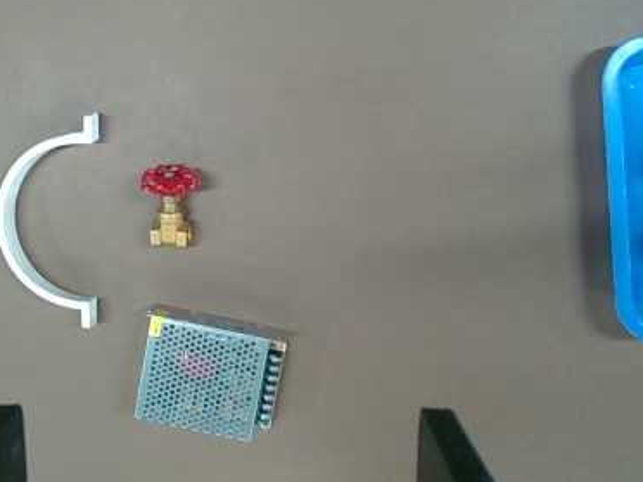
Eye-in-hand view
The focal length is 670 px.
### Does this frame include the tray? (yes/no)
yes

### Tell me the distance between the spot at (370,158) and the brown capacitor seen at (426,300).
This photo doesn't show any brown capacitor.

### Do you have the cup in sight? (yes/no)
no

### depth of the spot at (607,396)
26in

